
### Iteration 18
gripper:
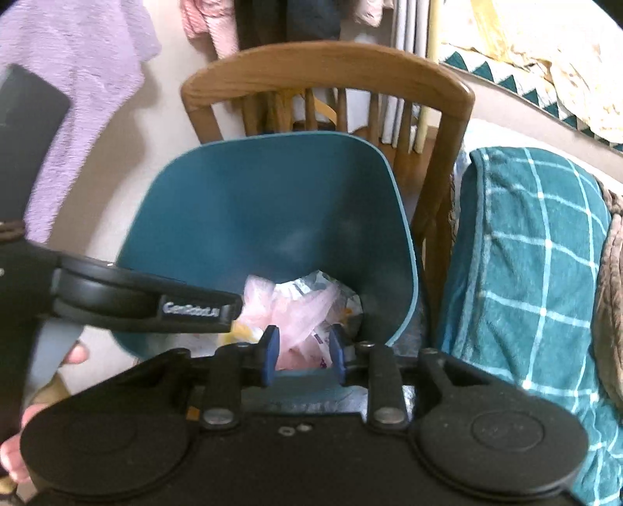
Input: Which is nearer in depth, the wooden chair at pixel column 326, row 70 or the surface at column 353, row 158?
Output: The surface at column 353, row 158.
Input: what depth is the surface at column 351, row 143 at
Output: 0.260 m.
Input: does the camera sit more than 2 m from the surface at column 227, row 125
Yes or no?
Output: No.
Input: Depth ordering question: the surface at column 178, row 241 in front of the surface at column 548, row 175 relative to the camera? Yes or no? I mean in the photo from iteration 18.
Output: Yes.

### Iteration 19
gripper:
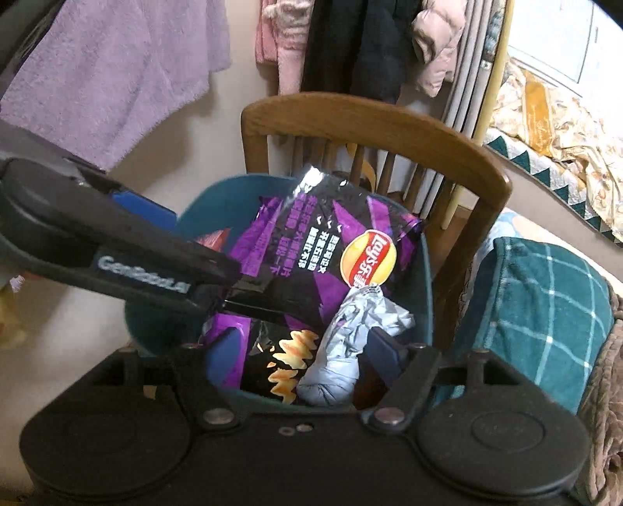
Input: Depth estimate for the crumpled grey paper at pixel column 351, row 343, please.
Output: 0.218 m.
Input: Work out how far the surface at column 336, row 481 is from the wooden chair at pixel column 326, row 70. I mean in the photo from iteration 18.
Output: 0.453 m.
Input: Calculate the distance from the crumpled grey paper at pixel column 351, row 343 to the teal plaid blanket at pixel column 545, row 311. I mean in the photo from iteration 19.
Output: 0.367 m.
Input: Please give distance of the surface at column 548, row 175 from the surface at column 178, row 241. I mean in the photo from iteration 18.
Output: 0.586 m.
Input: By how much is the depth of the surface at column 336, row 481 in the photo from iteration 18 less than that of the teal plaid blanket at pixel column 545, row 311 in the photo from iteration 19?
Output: 0.300 m.
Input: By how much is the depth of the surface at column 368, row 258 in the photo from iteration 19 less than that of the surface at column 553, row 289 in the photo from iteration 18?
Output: 0.048 m.
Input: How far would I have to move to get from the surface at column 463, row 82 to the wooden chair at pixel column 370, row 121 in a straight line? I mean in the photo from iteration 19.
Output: 0.801 m.
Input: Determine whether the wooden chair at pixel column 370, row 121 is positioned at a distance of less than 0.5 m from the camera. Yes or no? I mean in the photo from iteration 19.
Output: Yes.
